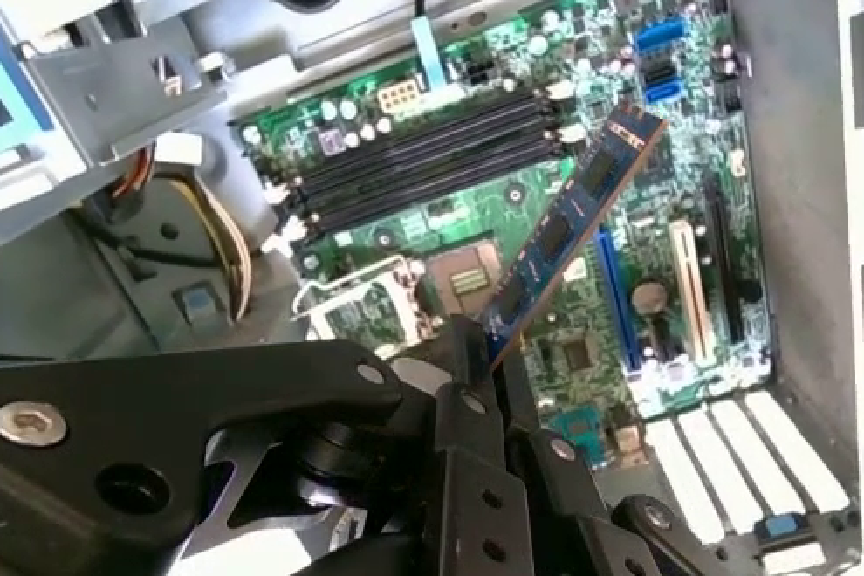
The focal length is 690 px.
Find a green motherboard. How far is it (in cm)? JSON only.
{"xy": [646, 35], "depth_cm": 32.4}
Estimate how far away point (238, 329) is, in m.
0.373
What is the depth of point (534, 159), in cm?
35.1
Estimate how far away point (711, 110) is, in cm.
34.4
